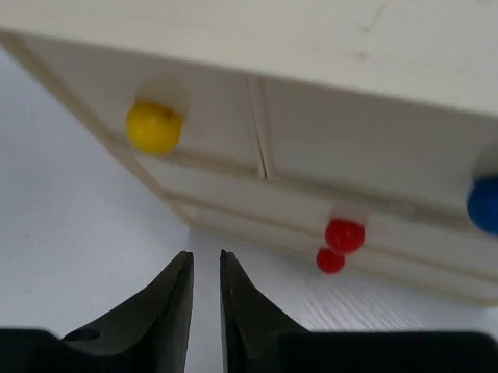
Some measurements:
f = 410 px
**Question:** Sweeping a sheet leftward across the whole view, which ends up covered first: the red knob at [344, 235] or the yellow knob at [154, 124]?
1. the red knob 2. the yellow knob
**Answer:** 1.

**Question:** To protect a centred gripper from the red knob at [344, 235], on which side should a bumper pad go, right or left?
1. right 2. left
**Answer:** 1.

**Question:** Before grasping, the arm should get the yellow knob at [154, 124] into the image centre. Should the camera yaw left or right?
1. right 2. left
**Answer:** 2.

